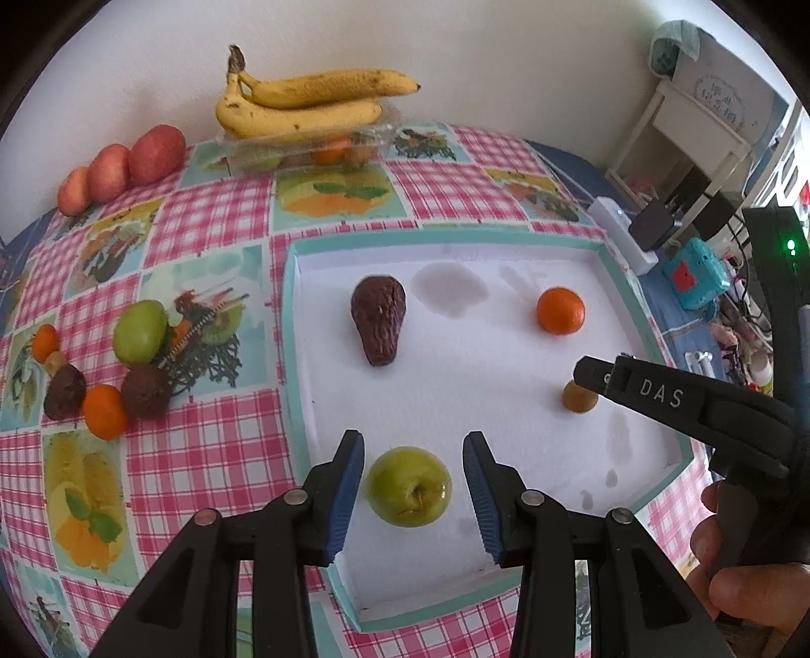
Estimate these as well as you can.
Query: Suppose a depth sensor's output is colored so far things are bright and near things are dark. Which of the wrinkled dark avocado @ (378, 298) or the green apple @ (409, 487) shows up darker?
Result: The green apple
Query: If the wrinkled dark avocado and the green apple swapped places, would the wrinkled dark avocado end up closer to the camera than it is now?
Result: Yes
